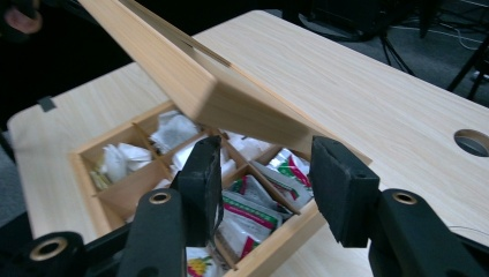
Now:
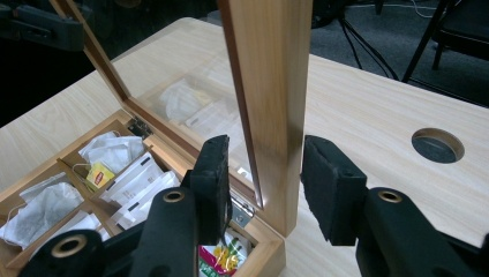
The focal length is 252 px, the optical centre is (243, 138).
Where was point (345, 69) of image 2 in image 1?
[401, 75]
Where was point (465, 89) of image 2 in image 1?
out of view
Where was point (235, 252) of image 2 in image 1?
hidden
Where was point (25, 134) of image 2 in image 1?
[126, 83]
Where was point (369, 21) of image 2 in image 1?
[410, 43]
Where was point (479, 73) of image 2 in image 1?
out of view
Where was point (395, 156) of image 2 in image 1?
[438, 145]
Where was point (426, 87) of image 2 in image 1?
hidden
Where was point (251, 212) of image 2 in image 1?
hidden
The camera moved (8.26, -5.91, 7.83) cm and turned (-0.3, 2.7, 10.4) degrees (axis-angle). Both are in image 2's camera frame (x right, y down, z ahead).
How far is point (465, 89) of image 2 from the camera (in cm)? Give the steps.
Same point in image 1: out of view, so can't triangulate
Depth: about 109.8 cm
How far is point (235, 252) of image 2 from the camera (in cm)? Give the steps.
Same point in image 1: hidden, so can't triangulate
Depth: about 18.3 cm
